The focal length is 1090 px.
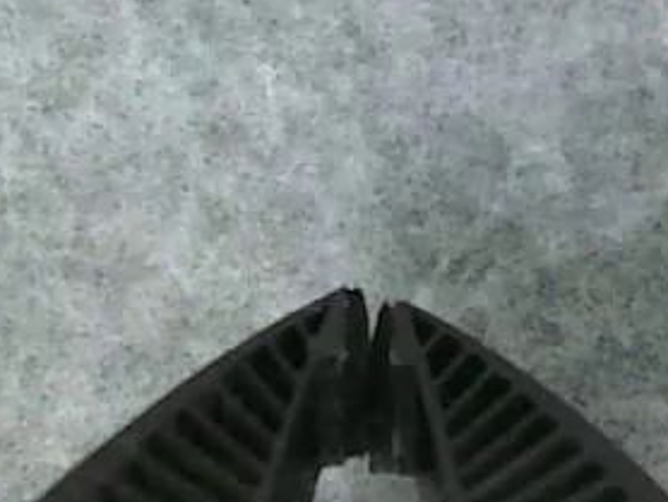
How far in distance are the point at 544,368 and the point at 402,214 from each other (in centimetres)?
2.6

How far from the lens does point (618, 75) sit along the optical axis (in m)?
0.135

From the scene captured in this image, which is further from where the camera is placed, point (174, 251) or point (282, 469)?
point (174, 251)

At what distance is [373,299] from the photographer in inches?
5.52

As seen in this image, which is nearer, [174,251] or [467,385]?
[467,385]

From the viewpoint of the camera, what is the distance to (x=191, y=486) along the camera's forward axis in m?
0.096

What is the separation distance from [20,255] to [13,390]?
1.7 cm

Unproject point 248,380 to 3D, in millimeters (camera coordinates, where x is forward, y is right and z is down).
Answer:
(113, -8, 13)

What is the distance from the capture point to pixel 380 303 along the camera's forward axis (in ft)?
0.459

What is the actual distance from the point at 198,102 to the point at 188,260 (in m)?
0.021

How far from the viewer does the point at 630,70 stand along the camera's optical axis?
0.135 m

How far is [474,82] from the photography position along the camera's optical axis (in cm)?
13.8

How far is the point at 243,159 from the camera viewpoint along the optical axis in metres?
0.142

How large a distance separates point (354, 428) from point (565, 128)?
46mm

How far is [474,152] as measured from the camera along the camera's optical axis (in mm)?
138

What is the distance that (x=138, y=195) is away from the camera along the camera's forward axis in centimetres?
14.4

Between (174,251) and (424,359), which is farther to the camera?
(174,251)

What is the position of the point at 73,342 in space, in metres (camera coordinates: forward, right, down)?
(0.145, -0.033, 0.011)

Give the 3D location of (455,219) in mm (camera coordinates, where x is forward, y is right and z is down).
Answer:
(138, 15, -4)

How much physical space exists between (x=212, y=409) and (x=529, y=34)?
0.063m

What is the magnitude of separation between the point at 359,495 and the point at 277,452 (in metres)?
0.042
